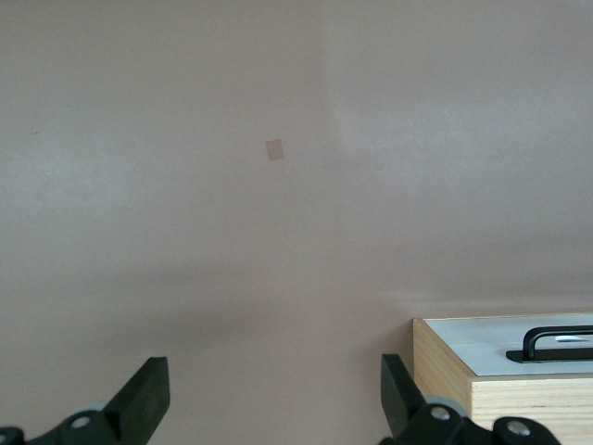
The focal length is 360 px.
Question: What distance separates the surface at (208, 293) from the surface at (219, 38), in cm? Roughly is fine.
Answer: My estimate is 39 centimetres.

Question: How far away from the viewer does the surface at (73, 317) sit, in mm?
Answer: 583 millimetres, roughly.

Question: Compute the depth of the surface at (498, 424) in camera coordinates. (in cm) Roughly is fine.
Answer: About 10 centimetres.

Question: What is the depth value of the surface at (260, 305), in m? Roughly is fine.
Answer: It's 0.58 metres away.

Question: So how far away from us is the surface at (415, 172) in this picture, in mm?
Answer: Maybe 552 millimetres.

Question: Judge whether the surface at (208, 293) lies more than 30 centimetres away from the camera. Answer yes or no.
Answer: Yes.

